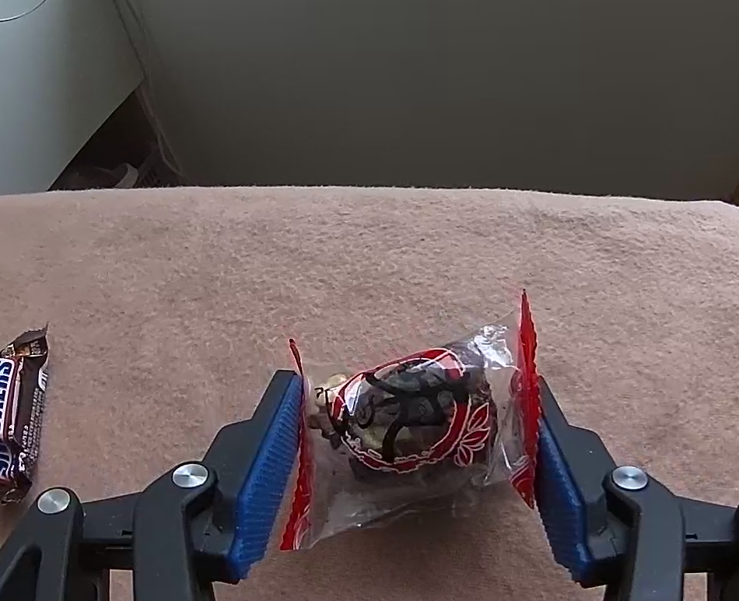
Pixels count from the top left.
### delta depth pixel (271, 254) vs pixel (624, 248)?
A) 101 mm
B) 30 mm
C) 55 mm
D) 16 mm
B) 30 mm

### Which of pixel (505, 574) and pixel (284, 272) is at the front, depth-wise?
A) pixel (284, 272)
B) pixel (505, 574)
B) pixel (505, 574)

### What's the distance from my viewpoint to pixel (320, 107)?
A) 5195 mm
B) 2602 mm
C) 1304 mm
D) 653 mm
D) 653 mm

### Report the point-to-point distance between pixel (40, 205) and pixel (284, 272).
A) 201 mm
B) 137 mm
A) 201 mm

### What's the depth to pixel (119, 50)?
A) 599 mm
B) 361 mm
A) 599 mm

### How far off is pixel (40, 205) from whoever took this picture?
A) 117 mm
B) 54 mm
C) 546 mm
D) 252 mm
D) 252 mm

